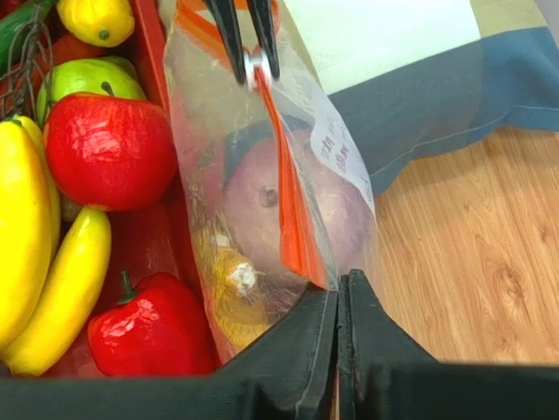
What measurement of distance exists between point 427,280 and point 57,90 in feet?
1.099

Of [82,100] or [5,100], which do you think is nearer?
[82,100]

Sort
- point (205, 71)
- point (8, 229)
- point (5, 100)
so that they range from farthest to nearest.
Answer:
1. point (5, 100)
2. point (8, 229)
3. point (205, 71)

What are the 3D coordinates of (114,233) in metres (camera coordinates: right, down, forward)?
(-0.121, 0.017, 0.419)

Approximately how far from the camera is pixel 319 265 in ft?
0.446

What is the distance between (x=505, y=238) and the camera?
52.4 cm

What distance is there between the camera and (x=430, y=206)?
0.511m

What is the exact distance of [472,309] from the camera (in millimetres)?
492

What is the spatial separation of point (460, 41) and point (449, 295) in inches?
8.92

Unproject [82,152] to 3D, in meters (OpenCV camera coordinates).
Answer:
(-0.110, -0.032, 0.320)

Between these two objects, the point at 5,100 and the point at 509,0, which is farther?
the point at 509,0

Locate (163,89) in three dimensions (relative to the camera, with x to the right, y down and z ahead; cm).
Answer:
(-7.9, -8.3, 38.8)

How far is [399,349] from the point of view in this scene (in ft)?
0.292

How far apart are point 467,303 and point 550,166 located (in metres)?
0.193

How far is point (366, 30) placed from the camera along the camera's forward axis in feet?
1.222

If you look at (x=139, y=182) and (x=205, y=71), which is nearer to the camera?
(x=205, y=71)

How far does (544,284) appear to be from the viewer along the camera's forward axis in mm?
521

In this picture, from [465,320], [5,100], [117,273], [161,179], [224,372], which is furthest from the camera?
[465,320]

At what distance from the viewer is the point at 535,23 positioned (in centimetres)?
45.7

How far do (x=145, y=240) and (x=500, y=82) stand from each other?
1.018 ft

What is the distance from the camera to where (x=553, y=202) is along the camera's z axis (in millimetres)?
552

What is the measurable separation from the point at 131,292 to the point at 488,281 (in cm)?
32.6

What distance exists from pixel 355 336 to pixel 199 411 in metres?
0.065
